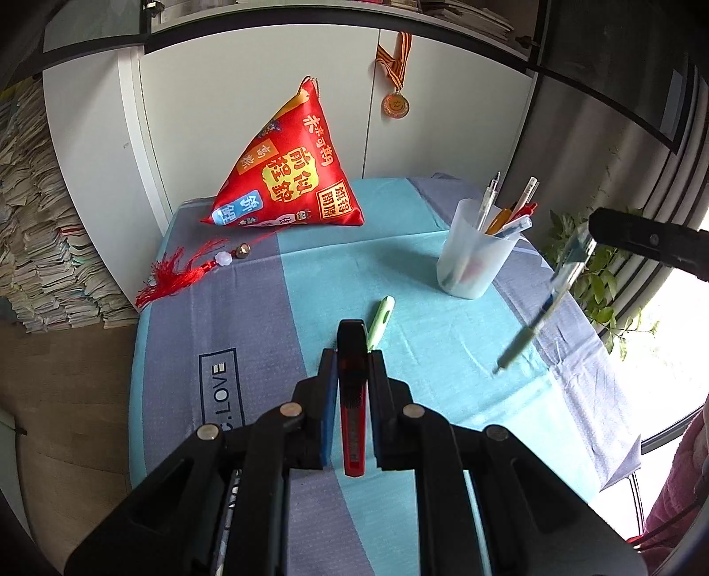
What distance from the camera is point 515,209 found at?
0.829 ft

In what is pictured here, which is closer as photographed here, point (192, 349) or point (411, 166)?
point (192, 349)

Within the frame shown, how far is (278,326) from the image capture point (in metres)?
0.259

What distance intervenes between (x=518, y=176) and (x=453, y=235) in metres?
0.804

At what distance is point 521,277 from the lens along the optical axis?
1.122 ft

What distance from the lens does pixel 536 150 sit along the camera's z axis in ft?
2.263

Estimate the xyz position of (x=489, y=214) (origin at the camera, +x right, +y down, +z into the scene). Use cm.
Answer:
(15.3, -8.5, 27.6)

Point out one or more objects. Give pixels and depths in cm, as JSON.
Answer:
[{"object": "red knife", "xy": [352, 399], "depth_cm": 11.8}, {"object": "counter", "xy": [248, 284], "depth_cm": 28.9}]

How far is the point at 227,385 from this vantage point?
0.212m

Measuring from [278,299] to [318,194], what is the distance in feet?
0.437

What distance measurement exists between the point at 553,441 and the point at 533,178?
0.279 meters

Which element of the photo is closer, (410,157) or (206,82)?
(206,82)

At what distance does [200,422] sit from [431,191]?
1.607 ft

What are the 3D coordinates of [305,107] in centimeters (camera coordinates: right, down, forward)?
(-6.1, -21.8, 26.9)

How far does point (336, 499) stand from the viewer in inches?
6.30

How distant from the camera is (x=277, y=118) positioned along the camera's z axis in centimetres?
26.9

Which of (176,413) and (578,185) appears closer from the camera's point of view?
(176,413)

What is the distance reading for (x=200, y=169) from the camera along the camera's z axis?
1.713 ft
